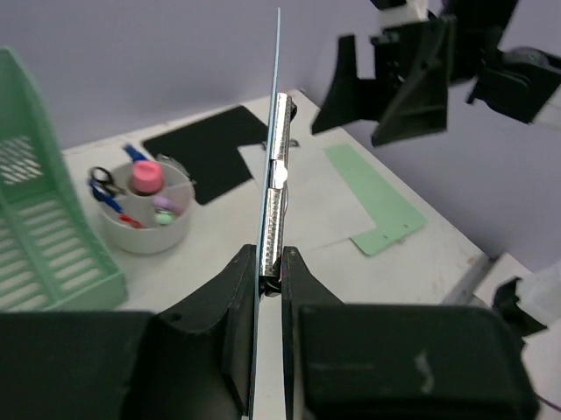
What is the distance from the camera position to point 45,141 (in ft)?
1.614

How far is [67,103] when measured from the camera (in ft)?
2.038

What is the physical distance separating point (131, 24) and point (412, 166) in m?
0.728

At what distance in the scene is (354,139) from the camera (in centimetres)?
100.3

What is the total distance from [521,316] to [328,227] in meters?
0.369

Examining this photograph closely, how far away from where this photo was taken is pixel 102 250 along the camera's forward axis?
507 mm

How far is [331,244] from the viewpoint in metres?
0.711

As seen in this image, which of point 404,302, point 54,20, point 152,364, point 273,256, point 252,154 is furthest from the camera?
point 252,154

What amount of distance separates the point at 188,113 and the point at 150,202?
39.0 cm

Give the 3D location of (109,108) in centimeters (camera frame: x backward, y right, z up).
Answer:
(-68.3, -34.9, 21.4)

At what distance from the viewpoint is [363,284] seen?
2.195ft

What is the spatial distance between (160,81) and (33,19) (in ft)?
0.805

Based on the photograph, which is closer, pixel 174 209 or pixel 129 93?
pixel 174 209

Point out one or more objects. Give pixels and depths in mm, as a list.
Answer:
- black clipboard (210, 148): 790 mm

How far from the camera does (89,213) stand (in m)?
0.609

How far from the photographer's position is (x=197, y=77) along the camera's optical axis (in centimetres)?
78.0

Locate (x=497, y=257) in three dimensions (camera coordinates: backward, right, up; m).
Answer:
(-0.840, 0.532, -0.108)

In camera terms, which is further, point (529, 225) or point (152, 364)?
point (529, 225)
